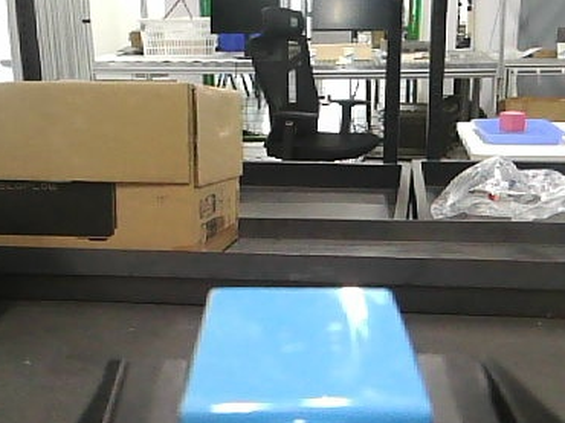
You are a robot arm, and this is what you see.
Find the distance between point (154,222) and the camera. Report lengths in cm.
98.9

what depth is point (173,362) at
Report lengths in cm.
10.0

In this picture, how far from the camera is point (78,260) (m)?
0.991

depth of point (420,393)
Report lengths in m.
0.086

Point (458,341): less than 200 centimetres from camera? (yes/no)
yes

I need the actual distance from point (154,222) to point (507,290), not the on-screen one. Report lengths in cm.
45.4

